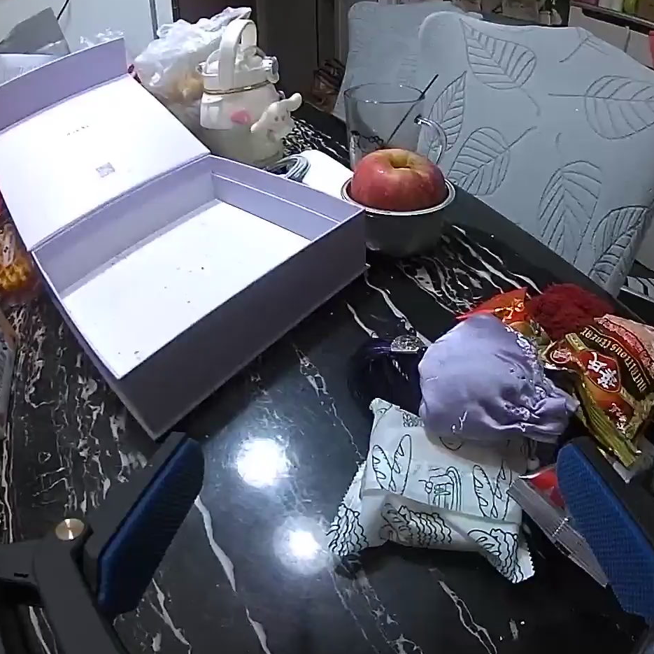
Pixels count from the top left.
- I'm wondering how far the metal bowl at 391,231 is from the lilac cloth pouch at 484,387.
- 19.7 cm.
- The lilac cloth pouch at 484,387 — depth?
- 17.7 cm.
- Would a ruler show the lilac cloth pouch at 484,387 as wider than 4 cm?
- Yes.
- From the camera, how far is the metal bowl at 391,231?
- 34.5 cm.
